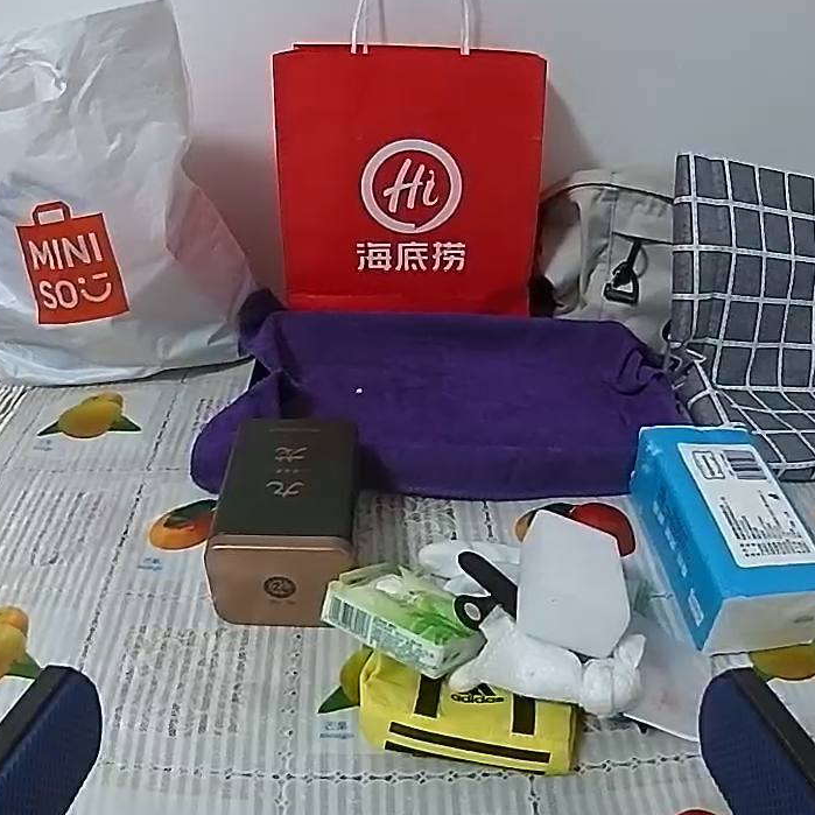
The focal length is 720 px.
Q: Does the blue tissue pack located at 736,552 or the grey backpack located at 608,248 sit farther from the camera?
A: The grey backpack
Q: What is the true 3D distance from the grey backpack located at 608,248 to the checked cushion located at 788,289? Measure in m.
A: 0.18m
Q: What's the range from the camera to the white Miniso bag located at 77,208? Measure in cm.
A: 48cm
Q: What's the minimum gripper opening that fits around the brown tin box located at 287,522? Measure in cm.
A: 8cm
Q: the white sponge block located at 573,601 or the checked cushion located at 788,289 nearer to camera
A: The white sponge block
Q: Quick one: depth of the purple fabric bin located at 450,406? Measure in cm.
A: 59cm
